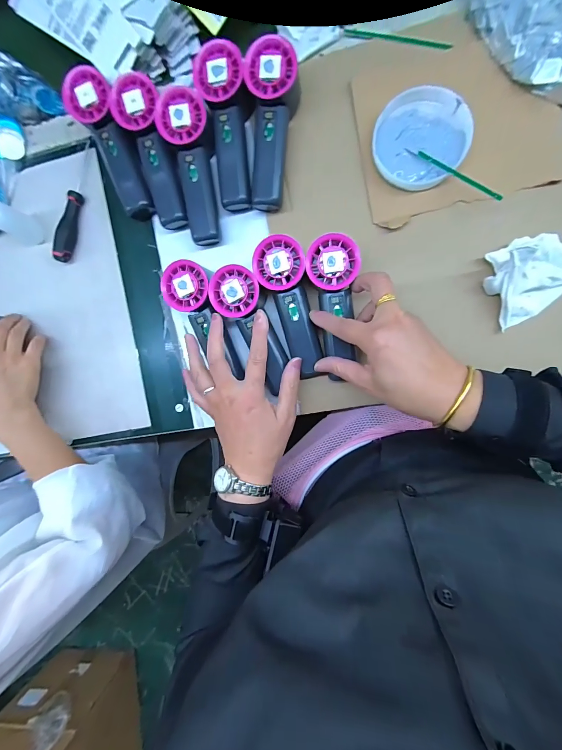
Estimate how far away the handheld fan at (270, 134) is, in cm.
35.6
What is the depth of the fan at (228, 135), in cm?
36.7
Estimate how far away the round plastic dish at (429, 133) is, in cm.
35.1
